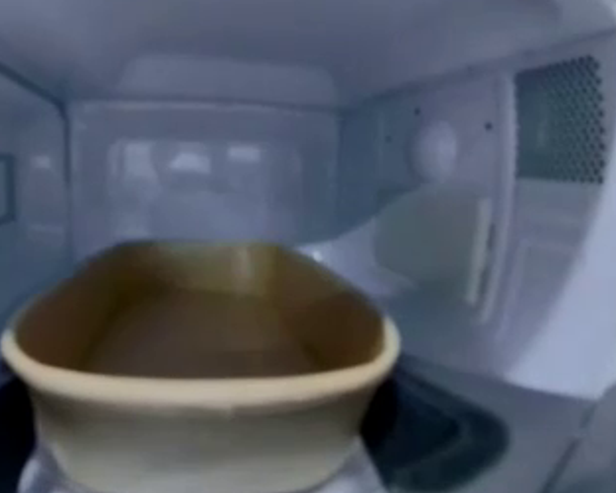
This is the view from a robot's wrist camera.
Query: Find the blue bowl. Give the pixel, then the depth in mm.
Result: This photo doesn't show any blue bowl.
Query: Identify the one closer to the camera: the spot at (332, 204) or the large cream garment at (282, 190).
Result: I can't spot any large cream garment.
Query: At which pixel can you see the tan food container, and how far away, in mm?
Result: (194, 389), 52 mm
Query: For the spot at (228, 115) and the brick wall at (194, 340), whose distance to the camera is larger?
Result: No brick wall in view, so I can't say.
